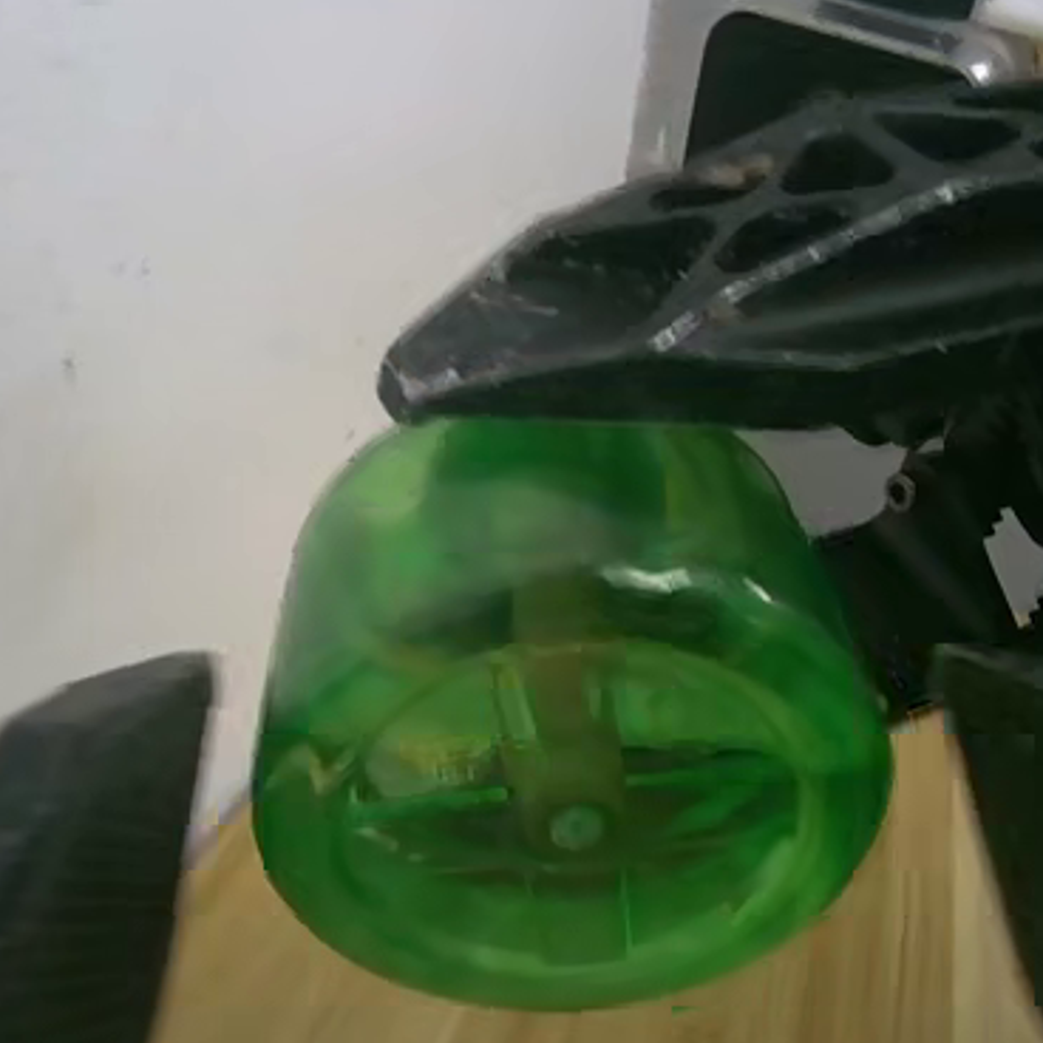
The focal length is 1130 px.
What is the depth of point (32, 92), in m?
0.232
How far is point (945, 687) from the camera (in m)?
0.095
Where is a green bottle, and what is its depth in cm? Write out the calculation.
Pixel: (568, 769)
Opposite edges: (264, 706), (881, 725)
Apparent span = √((881 - 264)² + (725 - 706)²) = 617 px
True span ≈ 5.4 cm
Depth = focal length · true span / apparent span = 1130 · 5.4 / 617 = 9.9 cm
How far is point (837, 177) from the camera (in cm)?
9.4
